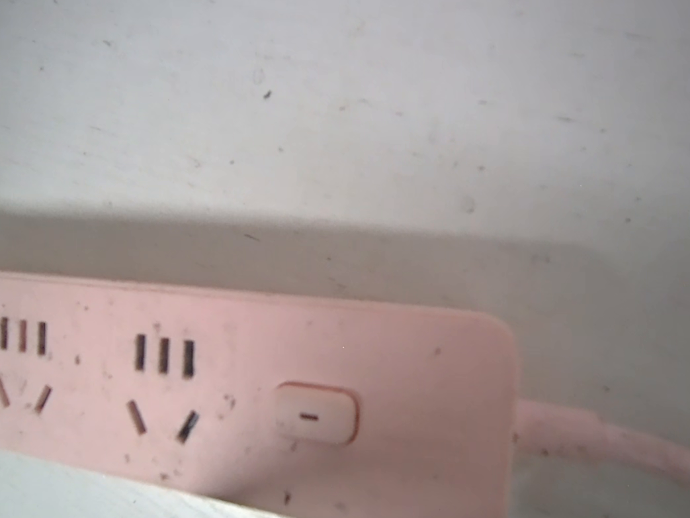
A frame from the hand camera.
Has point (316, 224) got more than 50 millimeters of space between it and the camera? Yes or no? yes
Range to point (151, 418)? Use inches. 3.8 inches
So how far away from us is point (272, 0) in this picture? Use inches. 4.8 inches
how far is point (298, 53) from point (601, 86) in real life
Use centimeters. 7.1 centimeters
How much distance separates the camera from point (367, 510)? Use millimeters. 84 millimeters
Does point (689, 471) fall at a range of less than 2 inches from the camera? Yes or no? no
